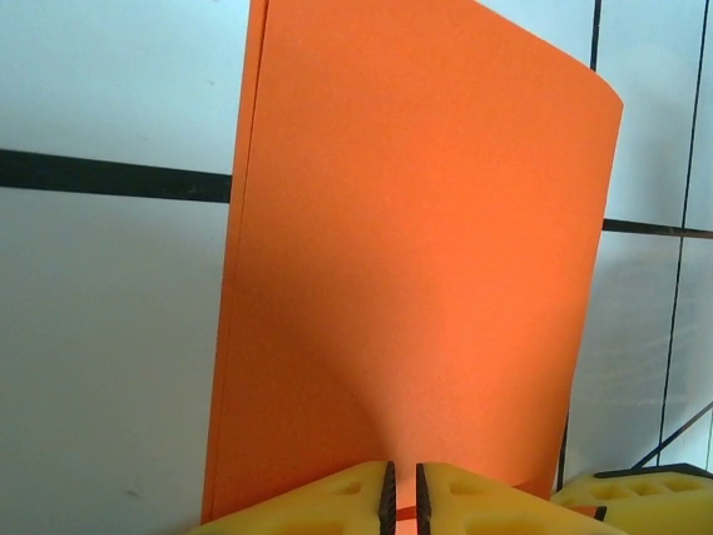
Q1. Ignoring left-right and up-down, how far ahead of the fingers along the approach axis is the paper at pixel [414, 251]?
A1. 2.0 centimeters

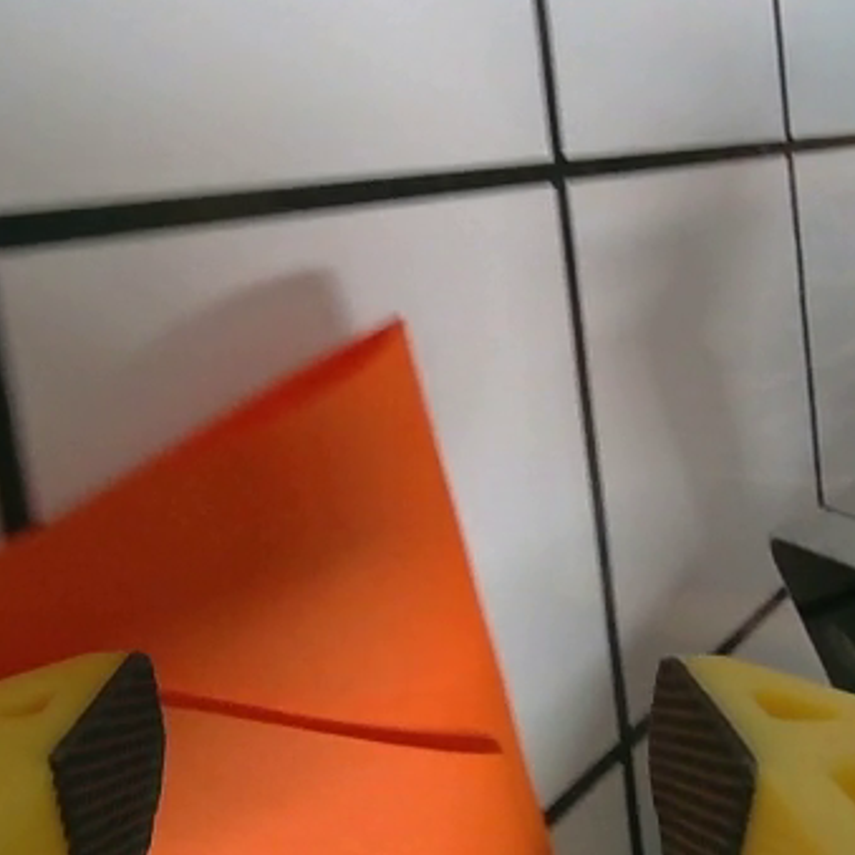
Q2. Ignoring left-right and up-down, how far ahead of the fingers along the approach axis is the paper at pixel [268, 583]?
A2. 1.9 centimeters

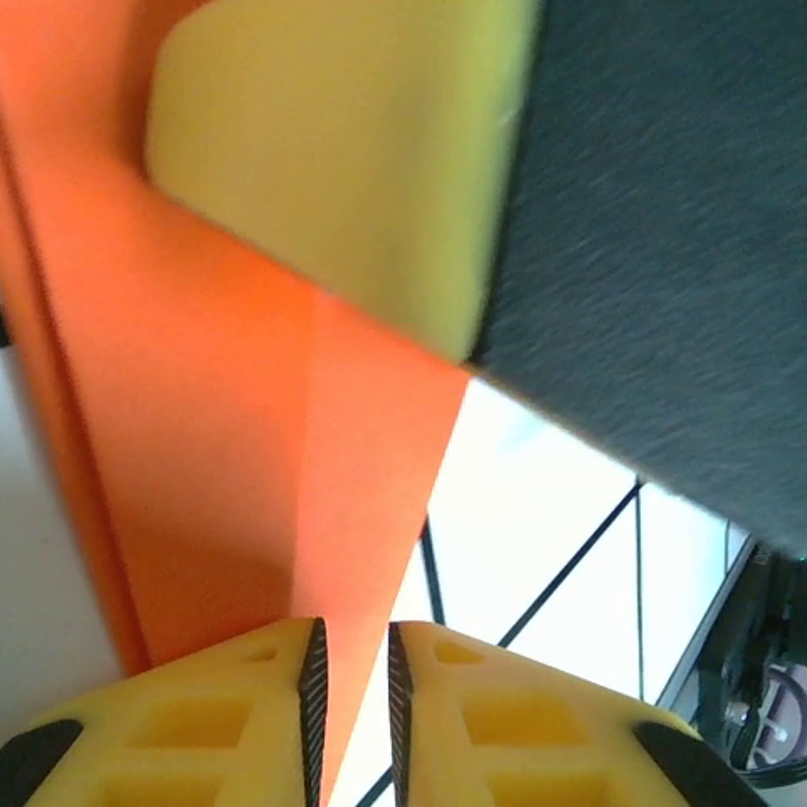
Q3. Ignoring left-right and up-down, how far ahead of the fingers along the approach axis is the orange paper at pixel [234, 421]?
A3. 0.7 centimeters

